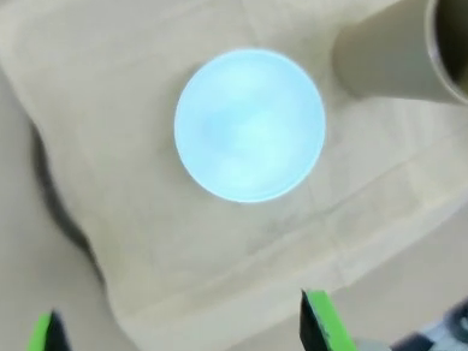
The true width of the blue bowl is 11.6 cm.
